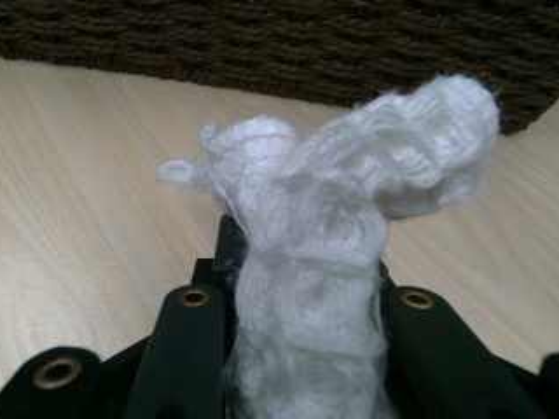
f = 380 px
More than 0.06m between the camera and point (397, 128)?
yes
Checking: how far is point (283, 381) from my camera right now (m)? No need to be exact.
~0.06m
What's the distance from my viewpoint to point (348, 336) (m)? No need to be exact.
~0.06m
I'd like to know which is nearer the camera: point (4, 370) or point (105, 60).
point (4, 370)
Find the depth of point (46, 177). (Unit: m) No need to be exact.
~0.16m
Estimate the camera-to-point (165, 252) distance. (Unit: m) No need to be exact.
~0.15m
